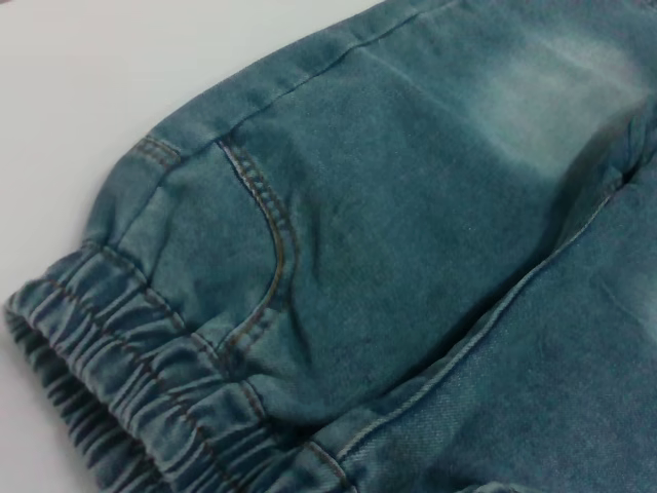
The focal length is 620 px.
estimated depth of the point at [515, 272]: 32 cm
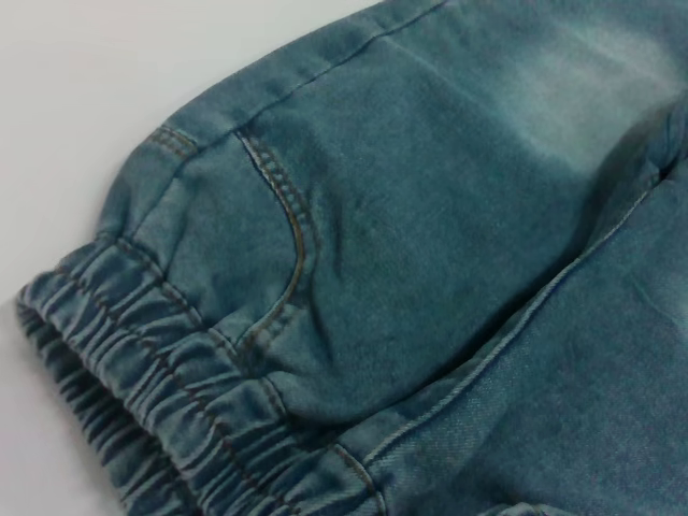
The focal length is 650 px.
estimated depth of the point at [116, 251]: 26 cm
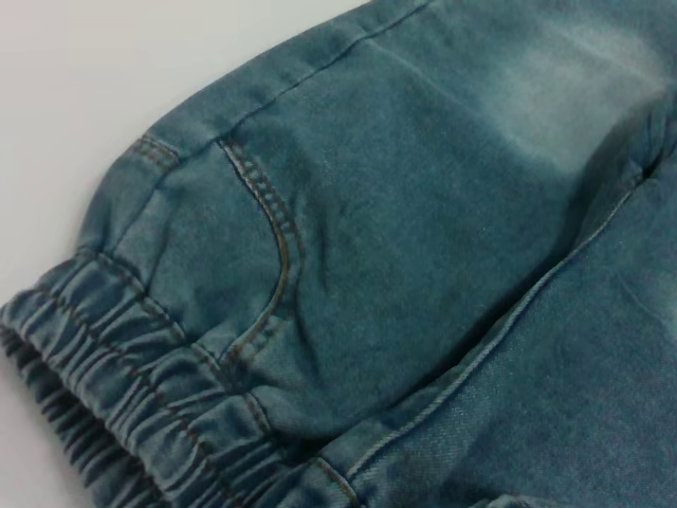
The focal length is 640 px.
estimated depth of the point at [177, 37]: 33 cm
